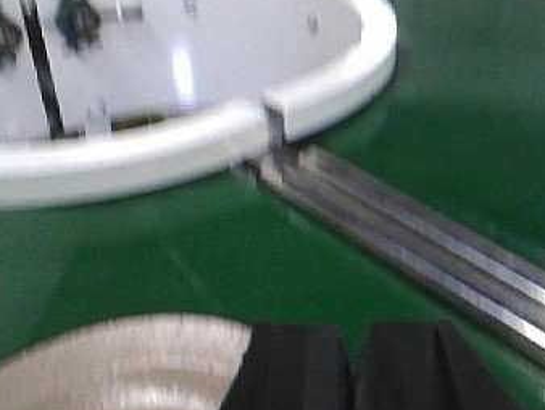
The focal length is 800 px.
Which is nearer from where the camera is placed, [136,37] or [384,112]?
[384,112]

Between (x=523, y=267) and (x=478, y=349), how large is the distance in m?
0.094

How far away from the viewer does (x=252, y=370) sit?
100 mm

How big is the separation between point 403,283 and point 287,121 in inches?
8.89

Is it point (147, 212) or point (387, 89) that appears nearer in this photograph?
point (147, 212)

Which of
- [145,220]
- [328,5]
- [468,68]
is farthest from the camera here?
[328,5]

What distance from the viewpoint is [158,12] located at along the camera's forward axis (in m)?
1.138

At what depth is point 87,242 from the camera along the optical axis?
0.612 m

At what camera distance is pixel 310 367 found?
9.9cm

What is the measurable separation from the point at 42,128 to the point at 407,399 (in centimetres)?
111.7

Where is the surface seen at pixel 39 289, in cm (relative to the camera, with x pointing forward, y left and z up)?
(56.9, 15.9, -5.8)

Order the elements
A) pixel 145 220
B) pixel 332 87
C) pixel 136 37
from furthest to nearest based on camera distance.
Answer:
pixel 136 37 > pixel 332 87 > pixel 145 220

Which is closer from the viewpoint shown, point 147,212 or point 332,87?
point 147,212

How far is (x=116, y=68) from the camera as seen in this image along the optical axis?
116.2cm

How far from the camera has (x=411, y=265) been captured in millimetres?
571

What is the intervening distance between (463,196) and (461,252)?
8.0 cm

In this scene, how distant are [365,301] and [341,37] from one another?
20.33 inches

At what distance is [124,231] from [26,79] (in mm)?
564

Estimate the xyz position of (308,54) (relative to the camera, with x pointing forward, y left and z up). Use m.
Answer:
(1.074, -0.049, 0.206)

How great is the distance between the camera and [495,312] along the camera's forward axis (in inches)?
20.53

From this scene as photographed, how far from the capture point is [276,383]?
96mm

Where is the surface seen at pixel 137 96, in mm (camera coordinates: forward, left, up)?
(1190, 197, 162)

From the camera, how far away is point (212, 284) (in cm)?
56.3
